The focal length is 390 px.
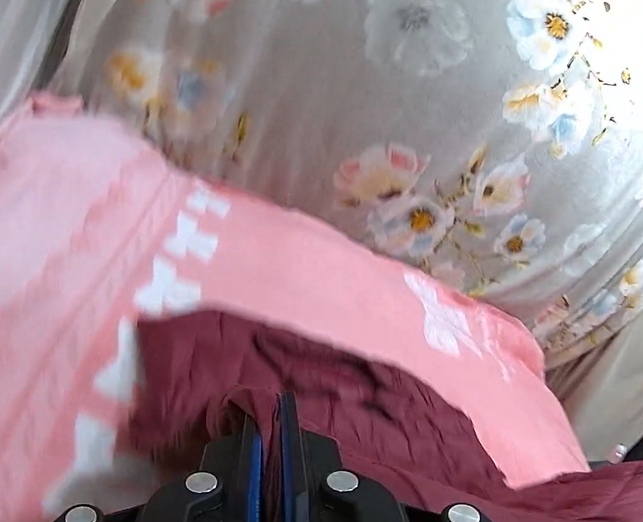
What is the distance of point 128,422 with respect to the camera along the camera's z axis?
32.8 centimetres

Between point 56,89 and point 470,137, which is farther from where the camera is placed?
point 470,137

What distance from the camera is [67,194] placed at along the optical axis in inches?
19.86

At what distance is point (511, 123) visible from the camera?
0.77m

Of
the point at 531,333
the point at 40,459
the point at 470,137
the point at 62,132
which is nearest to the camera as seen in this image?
the point at 40,459

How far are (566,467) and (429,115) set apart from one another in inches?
34.71

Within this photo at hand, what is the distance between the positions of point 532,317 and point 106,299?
3.977ft

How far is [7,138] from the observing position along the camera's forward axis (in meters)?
0.48

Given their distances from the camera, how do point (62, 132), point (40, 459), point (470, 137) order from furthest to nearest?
point (470, 137), point (62, 132), point (40, 459)

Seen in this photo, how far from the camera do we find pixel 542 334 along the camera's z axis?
1151mm

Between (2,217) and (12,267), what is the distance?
0.331 feet

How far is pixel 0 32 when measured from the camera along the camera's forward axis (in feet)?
1.15

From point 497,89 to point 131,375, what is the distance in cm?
84.5

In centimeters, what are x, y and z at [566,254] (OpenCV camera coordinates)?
(73.3, -4.4, 99.8)

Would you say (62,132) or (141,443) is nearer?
(141,443)

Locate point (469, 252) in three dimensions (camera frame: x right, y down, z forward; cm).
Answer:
(40.8, -3.0, 101.8)

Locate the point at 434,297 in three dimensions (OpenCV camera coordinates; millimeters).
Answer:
(306, 92, 1017)

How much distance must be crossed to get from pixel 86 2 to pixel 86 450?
69.4 centimetres

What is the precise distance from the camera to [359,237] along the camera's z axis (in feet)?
3.22

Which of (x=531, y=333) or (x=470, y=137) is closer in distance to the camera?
(x=470, y=137)

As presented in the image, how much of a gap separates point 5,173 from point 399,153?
74.9 cm

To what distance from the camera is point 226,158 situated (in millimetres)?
816

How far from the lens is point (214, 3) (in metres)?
0.59
